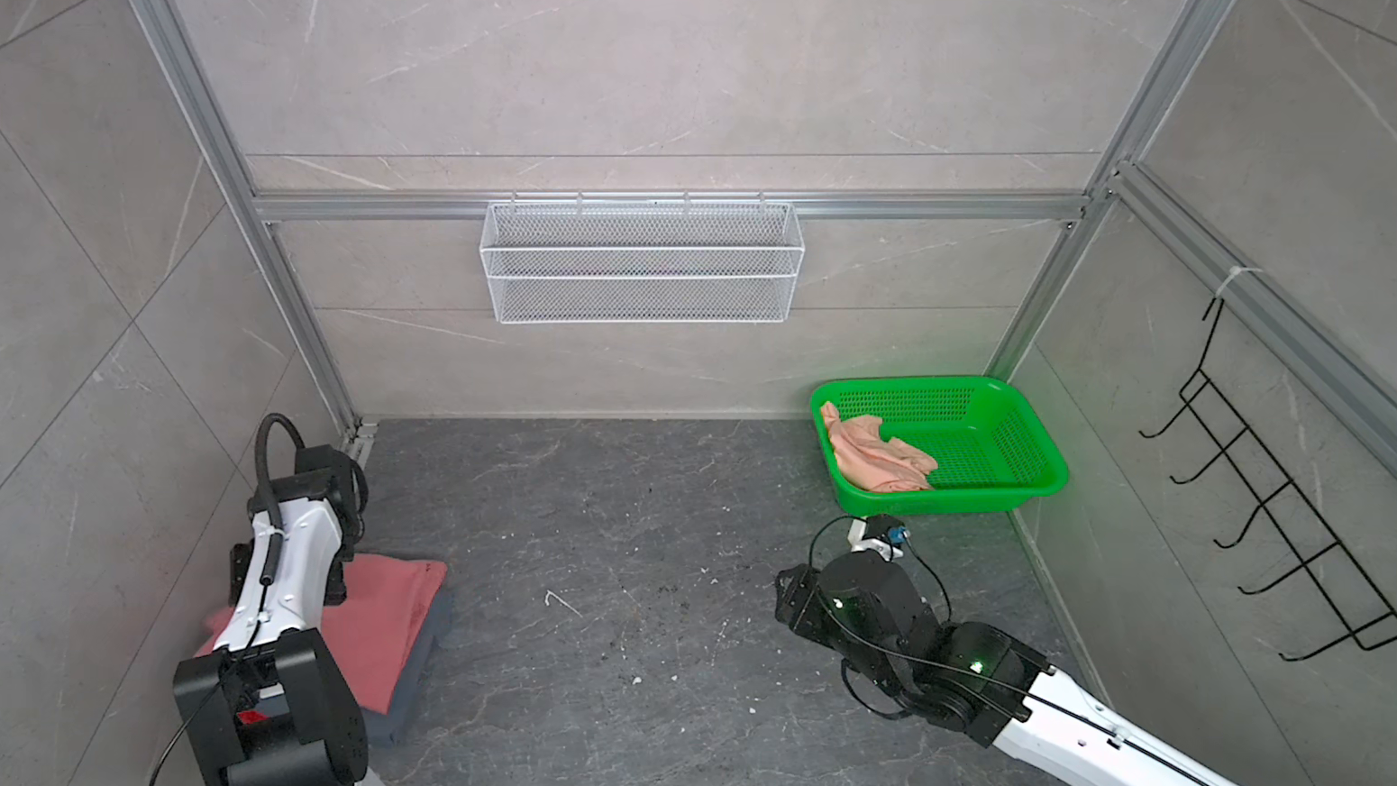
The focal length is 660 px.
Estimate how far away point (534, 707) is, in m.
0.892
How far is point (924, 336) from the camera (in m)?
1.127
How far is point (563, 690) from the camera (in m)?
0.904
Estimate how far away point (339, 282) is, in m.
1.053
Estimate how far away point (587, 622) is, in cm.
96.9
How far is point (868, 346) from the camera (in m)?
1.157
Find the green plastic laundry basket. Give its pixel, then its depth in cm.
(899, 446), 115.4 cm
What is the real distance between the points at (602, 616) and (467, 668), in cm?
20.4
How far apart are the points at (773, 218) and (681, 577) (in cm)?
54.4
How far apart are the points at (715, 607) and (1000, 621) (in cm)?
42.0
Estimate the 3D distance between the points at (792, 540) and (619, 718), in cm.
39.6
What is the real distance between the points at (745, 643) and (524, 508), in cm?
42.4
